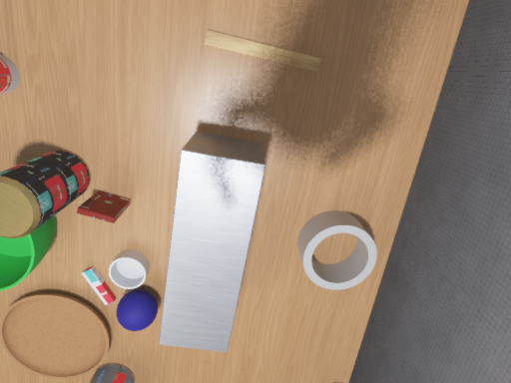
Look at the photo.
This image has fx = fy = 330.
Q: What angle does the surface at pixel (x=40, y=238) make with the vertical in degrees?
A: 2°
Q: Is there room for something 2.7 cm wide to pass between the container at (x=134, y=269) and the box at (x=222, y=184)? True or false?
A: true
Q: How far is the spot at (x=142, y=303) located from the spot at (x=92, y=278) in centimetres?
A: 8.7 cm
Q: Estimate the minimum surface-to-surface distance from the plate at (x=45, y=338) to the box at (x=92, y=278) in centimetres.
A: 1.7 cm
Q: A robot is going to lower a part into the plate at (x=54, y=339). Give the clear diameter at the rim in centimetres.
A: 15.2 cm
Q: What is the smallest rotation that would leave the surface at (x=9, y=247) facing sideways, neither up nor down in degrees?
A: 90°
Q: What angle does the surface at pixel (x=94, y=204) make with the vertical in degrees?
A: 0°
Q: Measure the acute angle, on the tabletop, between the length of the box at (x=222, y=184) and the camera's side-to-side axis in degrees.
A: 79°
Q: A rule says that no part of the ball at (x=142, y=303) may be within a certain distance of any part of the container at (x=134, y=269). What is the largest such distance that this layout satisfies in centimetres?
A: 0.5 cm
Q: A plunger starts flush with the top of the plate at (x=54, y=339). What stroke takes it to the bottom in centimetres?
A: 1.6 cm
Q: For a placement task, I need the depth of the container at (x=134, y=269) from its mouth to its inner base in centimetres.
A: 2.1 cm
